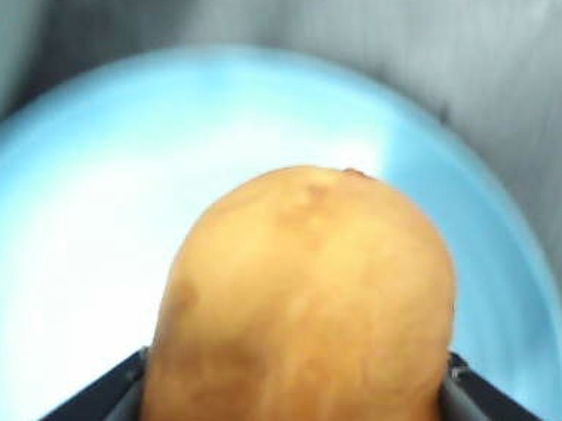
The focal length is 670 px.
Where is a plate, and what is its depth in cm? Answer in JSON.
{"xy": [30, 269], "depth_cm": 21.7}
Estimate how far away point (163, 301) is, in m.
0.111
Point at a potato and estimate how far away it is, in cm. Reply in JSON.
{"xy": [295, 380], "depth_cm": 9.5}
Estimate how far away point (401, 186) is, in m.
0.211
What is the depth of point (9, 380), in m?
0.218
